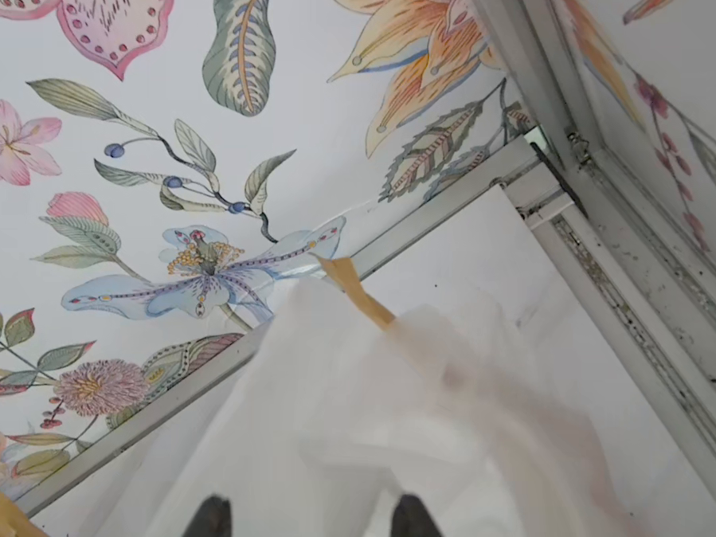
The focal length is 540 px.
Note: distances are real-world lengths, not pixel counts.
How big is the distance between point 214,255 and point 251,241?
0.106 feet

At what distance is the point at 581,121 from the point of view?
1.252 feet

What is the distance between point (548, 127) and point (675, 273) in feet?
0.389

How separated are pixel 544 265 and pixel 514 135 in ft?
0.385

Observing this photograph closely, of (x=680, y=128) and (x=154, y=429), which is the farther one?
(x=154, y=429)

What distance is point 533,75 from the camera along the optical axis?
350 millimetres

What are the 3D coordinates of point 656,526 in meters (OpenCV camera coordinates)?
(0.142, 0.115, 0.285)

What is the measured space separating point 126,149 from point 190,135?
0.042m

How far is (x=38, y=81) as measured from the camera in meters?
0.278

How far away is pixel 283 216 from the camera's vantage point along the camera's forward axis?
0.426m

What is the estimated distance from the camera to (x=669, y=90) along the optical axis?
236mm

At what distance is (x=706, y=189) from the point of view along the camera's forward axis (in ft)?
0.890

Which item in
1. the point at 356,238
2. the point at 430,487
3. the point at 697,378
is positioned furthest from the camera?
the point at 356,238

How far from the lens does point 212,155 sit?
0.358 m

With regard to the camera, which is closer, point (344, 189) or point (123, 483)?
point (344, 189)

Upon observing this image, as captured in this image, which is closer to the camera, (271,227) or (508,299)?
(508,299)

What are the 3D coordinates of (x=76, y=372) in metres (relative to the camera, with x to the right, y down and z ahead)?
(-0.270, 0.091, 0.492)

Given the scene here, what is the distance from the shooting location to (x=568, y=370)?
32.9 cm

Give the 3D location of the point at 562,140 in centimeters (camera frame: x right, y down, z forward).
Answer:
(14.4, -8.7, 39.3)

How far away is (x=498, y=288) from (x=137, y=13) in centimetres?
27.1

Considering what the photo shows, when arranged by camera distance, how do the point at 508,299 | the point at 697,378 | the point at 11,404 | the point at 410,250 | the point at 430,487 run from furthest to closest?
the point at 11,404, the point at 410,250, the point at 508,299, the point at 697,378, the point at 430,487

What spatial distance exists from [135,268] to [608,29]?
1.166ft

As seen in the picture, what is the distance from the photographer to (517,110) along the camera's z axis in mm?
411
